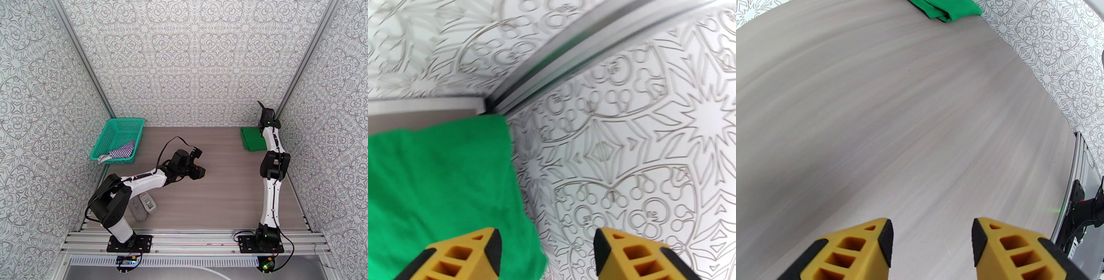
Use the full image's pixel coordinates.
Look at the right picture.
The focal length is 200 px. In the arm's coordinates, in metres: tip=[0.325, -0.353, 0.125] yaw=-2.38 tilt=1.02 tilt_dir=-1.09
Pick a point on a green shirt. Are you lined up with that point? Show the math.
Green shirt: at (945, 7)
Going straight down, the gripper lands at: (882, 229)
Gap right in the image ≈ 0.077 m
Gap up in the image ≈ 0.430 m
Image right, in the arm's axes = (cos(yaw), sin(yaw)) = (cos(-2.38), sin(-2.38)) = (-0.724, -0.690)
Image up, in the arm's axes = (-sin(yaw), cos(yaw)) = (0.690, -0.724)
Move = gap right × image right + gap up × image up = 0.077 × (-0.724, -0.690) + 0.430 × (0.690, -0.724) = (0.241, -0.364) m
New position = tip + move = (0.325, -0.353) + (0.241, -0.364) = (0.566, -0.717) m
Length of the move = √(0.241² + (-0.364)²) = 0.437 m
Lined up (within 0.02 m)? 0.437 ≥ 0.02, so no
